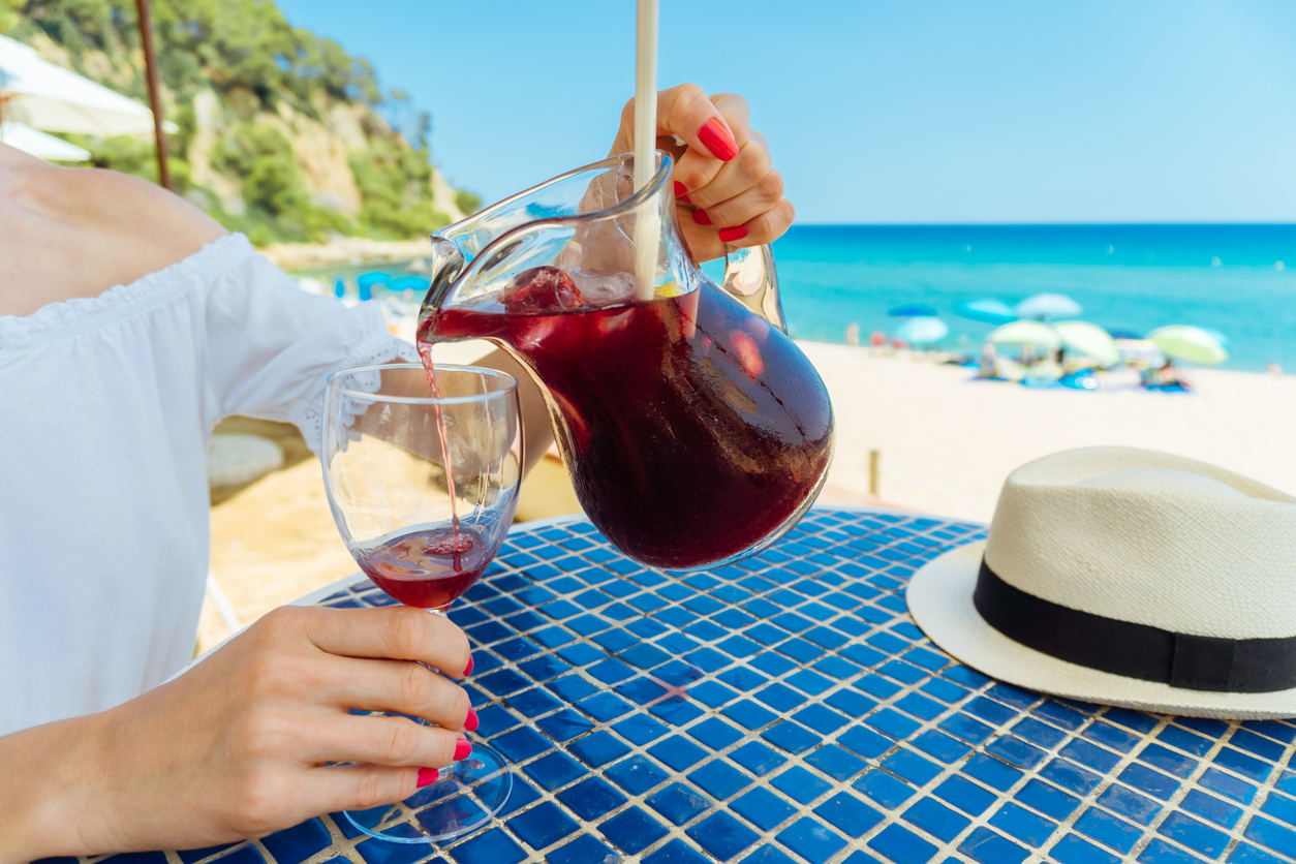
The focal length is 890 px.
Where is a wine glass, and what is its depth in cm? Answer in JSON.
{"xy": [428, 530], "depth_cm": 36.7}
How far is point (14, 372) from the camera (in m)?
0.520
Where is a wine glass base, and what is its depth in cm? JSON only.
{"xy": [444, 803], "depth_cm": 36.9}
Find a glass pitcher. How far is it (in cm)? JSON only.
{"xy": [644, 362], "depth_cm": 33.8}
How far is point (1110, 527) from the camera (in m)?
0.474
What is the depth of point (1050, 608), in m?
0.484
